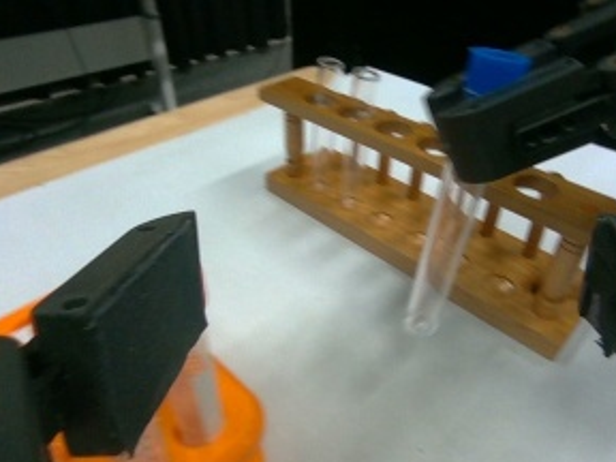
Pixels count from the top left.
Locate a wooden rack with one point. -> (495, 274)
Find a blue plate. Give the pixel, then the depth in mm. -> No blue plate visible
